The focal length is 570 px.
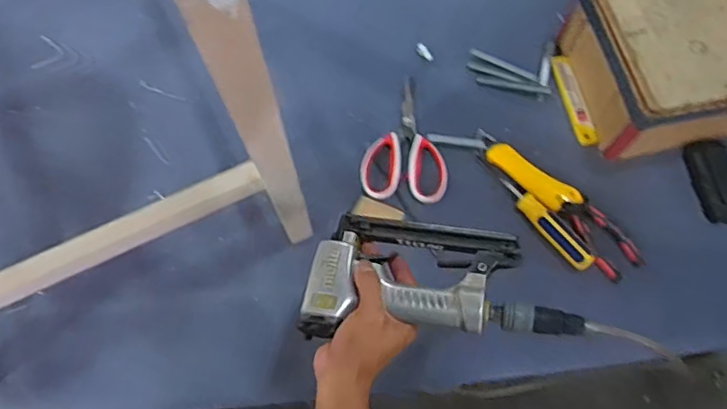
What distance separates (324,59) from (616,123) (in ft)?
1.379

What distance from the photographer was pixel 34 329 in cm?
70.5

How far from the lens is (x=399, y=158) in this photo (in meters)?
0.769

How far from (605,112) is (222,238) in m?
0.547

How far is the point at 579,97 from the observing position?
0.812m

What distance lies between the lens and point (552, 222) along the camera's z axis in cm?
72.2

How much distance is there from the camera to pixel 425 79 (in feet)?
2.696

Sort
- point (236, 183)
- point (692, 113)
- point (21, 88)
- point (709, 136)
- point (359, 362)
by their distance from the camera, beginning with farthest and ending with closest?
point (21, 88) > point (709, 136) > point (692, 113) > point (236, 183) > point (359, 362)

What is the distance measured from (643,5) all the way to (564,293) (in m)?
0.378

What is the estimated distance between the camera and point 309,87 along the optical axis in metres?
0.840

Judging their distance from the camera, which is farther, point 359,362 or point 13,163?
point 13,163

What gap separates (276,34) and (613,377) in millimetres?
988

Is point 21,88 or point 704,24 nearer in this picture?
point 704,24

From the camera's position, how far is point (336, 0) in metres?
0.866

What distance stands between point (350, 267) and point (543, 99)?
42.2cm

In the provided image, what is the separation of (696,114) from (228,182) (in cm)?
56.0

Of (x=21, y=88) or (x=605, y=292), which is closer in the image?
(x=605, y=292)

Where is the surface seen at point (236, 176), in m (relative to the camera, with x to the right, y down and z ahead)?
(-0.123, -0.027, 0.547)

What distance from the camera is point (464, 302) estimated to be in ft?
1.709

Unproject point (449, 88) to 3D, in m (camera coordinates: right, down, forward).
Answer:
(0.123, -0.165, 0.811)

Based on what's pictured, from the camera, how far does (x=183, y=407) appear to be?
0.710m

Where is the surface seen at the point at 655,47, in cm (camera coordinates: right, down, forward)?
(35.6, -19.2, 69.5)

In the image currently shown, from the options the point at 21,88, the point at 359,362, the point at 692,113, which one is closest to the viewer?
the point at 359,362
